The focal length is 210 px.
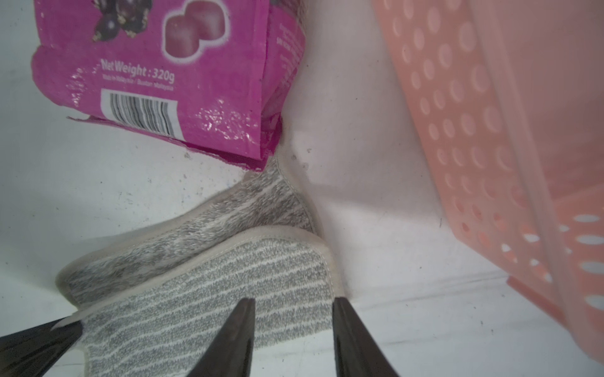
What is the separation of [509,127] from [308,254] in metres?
0.128

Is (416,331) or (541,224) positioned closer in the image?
(541,224)

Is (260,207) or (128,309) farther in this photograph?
(128,309)

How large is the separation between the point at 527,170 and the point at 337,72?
11.5 centimetres

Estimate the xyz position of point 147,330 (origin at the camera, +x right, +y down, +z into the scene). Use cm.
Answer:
(-13.2, 11.8, 18.8)

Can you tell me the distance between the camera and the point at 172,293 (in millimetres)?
180

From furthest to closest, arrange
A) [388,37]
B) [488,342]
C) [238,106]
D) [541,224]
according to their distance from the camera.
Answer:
[488,342]
[388,37]
[238,106]
[541,224]

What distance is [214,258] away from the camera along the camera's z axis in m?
0.171

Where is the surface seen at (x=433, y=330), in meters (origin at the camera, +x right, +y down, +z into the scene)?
(0.104, 0.101, 0.160)

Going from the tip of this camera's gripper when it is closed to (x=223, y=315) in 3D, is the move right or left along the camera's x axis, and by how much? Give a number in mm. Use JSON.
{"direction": "left", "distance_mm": 61}

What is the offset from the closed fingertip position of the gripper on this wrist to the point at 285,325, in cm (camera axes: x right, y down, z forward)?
(-0.9, 5.2, 7.6)

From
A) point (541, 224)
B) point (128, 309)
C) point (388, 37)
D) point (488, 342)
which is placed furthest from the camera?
point (128, 309)

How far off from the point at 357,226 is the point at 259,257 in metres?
0.079

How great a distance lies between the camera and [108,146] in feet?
0.562

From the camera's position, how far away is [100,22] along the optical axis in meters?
0.112

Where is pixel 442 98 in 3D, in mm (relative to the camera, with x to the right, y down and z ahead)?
(73, -42, 105)

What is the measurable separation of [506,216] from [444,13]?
0.082 m

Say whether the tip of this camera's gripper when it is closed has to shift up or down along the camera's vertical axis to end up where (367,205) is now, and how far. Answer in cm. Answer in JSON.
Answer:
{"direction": "up", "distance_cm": 3.9}

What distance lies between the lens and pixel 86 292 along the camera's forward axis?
19.0 cm

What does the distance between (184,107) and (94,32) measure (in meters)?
0.063

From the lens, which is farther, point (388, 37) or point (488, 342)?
point (488, 342)

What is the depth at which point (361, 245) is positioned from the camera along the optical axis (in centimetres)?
15.8

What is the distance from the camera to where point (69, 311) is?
195mm

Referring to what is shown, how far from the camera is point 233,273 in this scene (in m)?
0.170

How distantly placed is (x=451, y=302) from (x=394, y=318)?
43 millimetres

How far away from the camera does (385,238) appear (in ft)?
0.511

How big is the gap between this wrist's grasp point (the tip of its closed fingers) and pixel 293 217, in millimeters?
72
